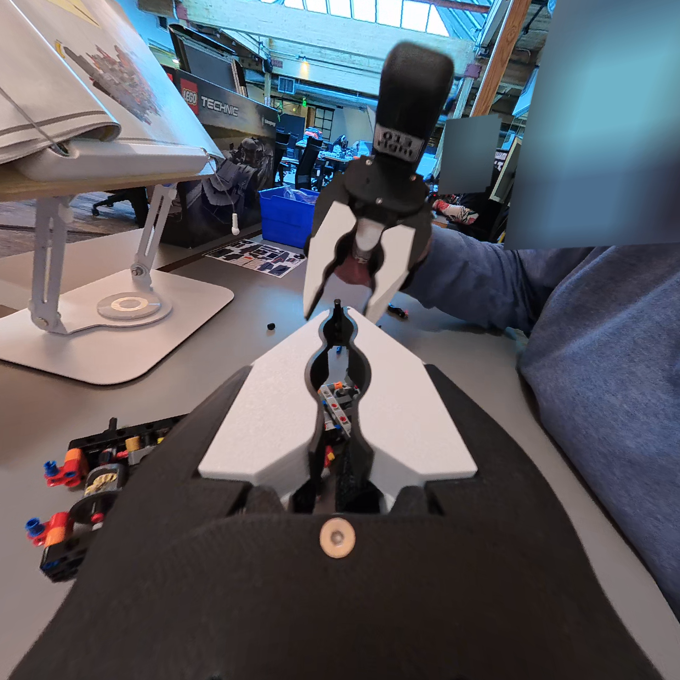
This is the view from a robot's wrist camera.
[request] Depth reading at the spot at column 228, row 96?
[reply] The spot at column 228, row 96 sits about 20.7 inches away.
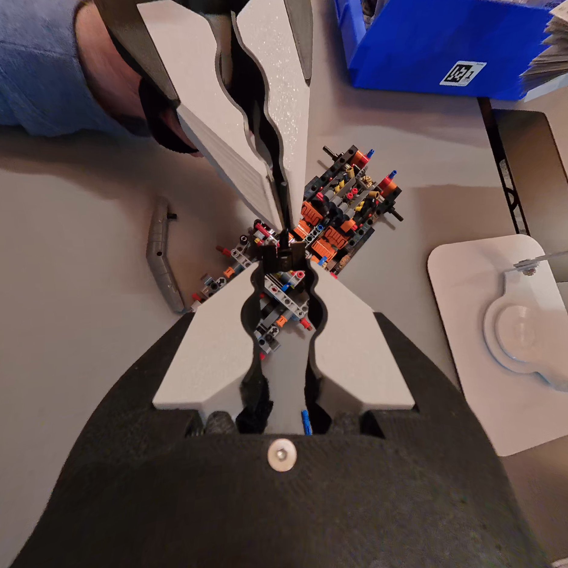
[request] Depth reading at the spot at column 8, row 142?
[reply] The spot at column 8, row 142 sits about 9.2 inches away.
